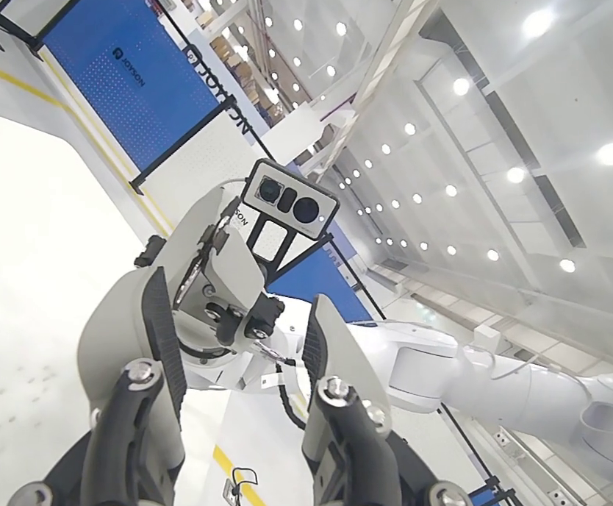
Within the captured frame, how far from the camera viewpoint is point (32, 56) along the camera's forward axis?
280.5 cm

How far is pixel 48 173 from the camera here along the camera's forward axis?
515mm

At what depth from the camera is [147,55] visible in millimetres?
2972

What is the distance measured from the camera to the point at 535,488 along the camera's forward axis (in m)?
4.314

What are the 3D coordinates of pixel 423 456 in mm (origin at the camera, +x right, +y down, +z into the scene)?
(1315, 2230, 3787)

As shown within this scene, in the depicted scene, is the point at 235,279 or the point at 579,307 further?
the point at 579,307

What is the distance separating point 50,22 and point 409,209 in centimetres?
632.4

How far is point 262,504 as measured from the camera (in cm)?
186.5

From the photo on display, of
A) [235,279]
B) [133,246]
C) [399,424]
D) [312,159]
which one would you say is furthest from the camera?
[312,159]

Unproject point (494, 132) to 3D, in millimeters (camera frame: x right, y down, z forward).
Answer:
(2285, -1454, 4878)

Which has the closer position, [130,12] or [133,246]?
[133,246]

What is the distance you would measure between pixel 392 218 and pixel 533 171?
304.8cm

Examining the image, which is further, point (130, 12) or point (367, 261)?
point (367, 261)

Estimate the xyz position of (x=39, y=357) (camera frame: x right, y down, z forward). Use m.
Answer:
(-0.252, 0.095, 0.285)

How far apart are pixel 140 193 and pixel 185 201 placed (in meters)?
0.432

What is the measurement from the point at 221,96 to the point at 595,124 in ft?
11.040

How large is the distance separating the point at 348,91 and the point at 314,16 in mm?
1328

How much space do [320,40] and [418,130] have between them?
7.553 feet

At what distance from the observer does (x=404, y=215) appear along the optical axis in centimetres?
756.4

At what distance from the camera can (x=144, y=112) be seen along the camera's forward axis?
3.025 meters

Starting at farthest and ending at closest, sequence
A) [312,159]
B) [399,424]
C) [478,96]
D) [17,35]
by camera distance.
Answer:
[312,159]
[478,96]
[399,424]
[17,35]

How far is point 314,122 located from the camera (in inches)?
249.06

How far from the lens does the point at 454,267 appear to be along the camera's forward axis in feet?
23.940
